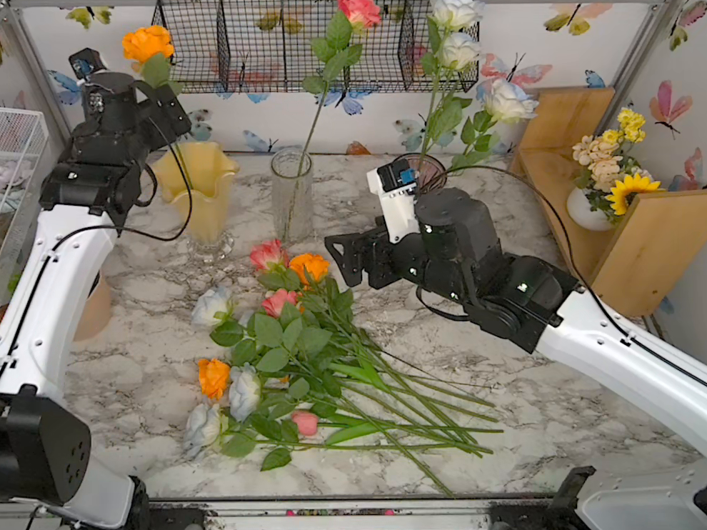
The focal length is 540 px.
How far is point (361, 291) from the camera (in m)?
1.006
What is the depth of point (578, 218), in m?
0.989
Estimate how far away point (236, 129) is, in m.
1.227
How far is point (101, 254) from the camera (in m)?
0.520
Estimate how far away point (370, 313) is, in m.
0.981
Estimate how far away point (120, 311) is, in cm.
98.3
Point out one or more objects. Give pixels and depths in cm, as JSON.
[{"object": "pink rose lower small", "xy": [308, 423], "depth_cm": 83.3}, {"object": "wooden corner shelf", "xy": [610, 264], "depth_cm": 85.9}, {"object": "pink rose pile top", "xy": [267, 252], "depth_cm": 98.3}, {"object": "orange rose", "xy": [214, 374], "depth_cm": 86.0}, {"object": "clear ribbed glass vase", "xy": [291, 170], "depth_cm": 98.2}, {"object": "sunflower bouquet in white vase", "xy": [600, 164], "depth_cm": 88.5}]
